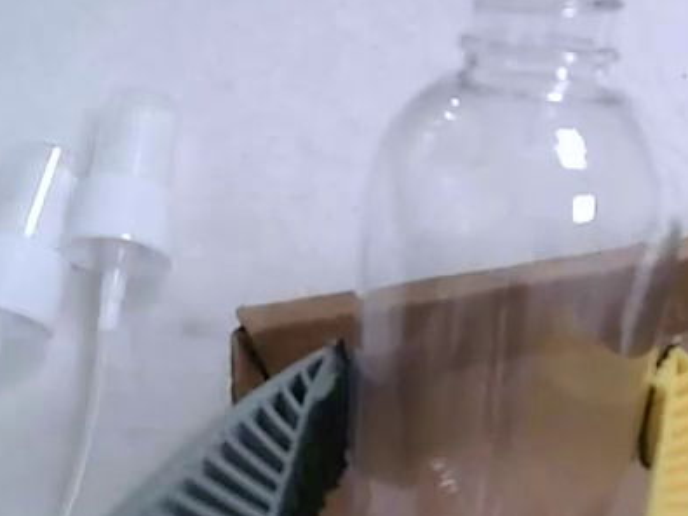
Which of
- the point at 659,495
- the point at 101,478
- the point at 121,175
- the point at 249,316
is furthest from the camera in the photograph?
the point at 121,175

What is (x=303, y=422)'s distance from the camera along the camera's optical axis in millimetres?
109

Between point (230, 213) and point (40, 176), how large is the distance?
2.01 inches

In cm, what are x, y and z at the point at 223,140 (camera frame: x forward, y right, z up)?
(21.7, -3.3, 3.2)

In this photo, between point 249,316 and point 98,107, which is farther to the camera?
point 98,107

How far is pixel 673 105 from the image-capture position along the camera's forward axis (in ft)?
0.72

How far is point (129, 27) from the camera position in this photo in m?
0.23

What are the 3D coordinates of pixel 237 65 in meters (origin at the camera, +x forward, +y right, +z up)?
(0.228, -0.030, 0.055)

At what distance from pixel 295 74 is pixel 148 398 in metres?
0.10

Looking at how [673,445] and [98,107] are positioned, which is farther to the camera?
[98,107]

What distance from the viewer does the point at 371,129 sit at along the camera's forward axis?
219mm

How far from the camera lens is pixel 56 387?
0.623ft

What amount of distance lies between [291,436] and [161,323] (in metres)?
0.10

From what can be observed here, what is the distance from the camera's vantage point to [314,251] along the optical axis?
203 millimetres

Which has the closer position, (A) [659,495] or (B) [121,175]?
(A) [659,495]

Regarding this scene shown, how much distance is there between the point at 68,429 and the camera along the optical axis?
18.6 cm

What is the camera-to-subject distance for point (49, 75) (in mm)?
227

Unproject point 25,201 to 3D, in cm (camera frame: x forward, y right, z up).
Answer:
(21.0, -8.2, 1.5)

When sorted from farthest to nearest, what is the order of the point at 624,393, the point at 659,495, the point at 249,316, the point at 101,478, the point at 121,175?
1. the point at 121,175
2. the point at 101,478
3. the point at 249,316
4. the point at 624,393
5. the point at 659,495

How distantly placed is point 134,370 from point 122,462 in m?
0.02

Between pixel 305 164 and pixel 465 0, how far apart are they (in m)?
0.08

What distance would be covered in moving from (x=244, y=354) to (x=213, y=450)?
0.05m

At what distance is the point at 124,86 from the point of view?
0.23 meters
